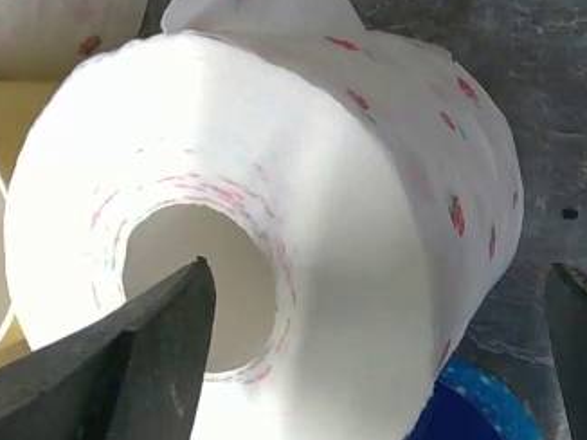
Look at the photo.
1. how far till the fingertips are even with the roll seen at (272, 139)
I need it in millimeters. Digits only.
16
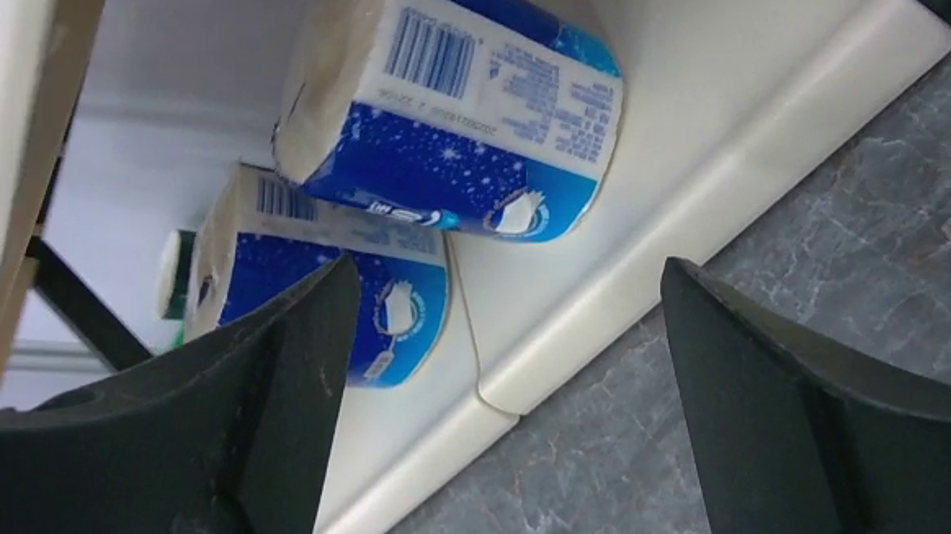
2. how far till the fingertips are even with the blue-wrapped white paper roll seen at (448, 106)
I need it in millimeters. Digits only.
78
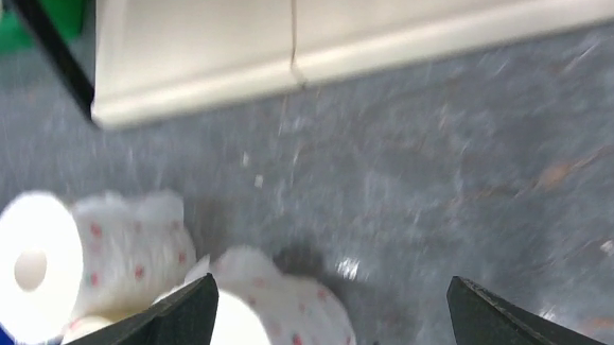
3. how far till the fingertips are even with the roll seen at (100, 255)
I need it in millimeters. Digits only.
95
